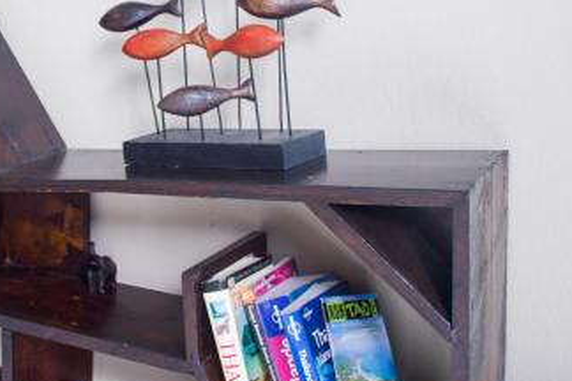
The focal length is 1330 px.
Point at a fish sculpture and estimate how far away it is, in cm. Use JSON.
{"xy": [286, 2], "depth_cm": 141.5}
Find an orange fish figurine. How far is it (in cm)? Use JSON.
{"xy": [161, 43], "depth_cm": 147.8}
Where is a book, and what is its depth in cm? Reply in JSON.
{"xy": [228, 323], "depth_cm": 140.1}
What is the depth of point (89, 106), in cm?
172.8
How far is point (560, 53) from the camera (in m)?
1.41
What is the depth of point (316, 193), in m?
1.31
